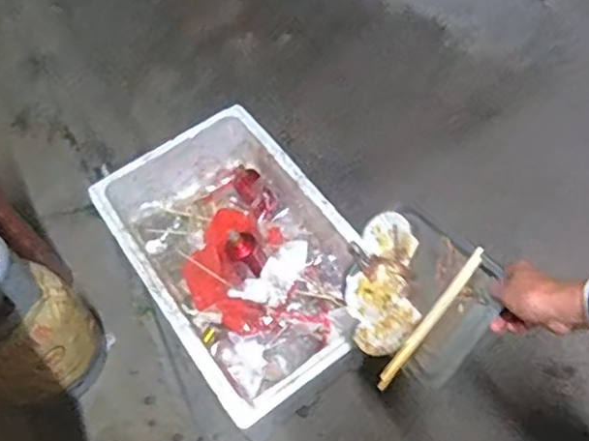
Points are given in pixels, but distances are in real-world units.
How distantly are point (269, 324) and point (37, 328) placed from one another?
50.5cm

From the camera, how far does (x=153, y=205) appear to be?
172.0 cm

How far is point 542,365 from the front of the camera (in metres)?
1.413

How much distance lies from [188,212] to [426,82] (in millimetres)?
967

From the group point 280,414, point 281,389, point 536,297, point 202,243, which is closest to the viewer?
point 536,297

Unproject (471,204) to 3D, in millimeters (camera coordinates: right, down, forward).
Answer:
(652, -59, 2178)

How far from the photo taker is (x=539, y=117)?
1945 millimetres

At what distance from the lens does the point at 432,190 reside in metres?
2.192

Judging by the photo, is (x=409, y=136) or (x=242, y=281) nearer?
(x=242, y=281)

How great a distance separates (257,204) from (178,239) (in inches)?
9.84

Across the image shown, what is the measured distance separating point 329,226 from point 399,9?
1.344m

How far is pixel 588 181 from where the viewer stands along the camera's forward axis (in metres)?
1.962

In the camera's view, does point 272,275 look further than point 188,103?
No

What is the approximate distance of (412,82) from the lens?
2.110 m

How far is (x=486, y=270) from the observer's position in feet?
2.525

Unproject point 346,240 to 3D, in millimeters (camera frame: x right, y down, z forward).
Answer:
(128, 49, 1473)

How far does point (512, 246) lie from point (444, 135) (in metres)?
0.481

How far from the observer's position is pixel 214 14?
7.530ft

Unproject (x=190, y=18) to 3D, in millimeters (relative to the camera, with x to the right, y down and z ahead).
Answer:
(-388, -758, 2287)

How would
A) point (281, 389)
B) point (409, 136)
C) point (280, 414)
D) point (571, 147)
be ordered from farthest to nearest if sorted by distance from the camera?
point (409, 136) > point (571, 147) > point (280, 414) > point (281, 389)

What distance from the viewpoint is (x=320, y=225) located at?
1.539 meters

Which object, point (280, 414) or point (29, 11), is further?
point (29, 11)

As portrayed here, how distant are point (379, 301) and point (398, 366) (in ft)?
0.355
